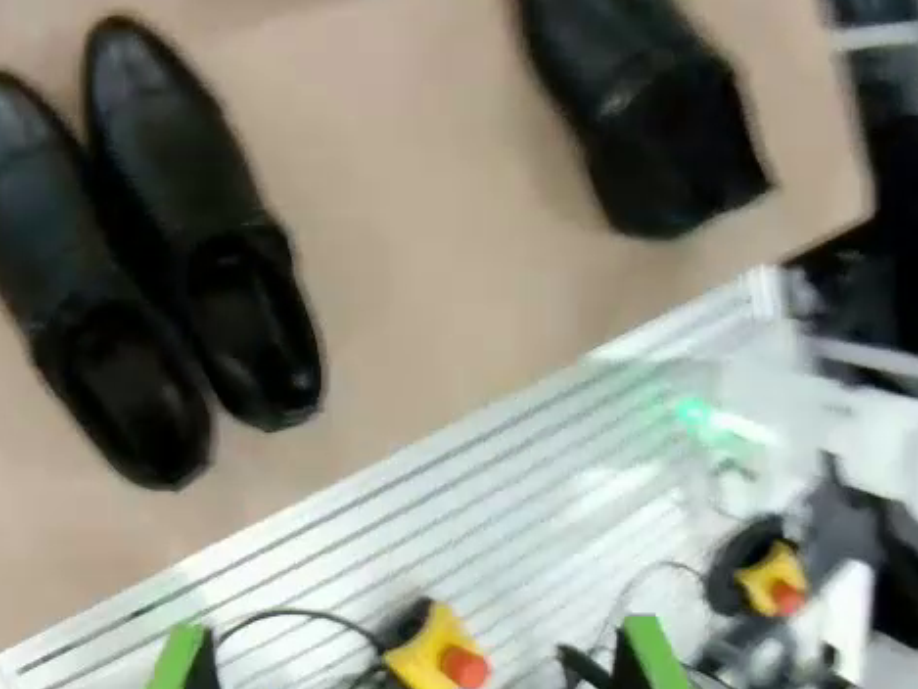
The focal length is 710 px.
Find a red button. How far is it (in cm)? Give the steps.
Pixel: (466, 668)
Edge pixels: (440, 656), (486, 679)
Apparent size = √((486 − 440)² + (679 − 656)²) = 51 px
Actual size ≈ 4.9 cm
Depth = focal length × actual size ÷ apparent size = 710 × 4.9 ÷ 51 = 68.2 cm
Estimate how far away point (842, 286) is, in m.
1.732
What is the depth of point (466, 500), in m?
0.708
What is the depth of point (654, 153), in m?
0.470
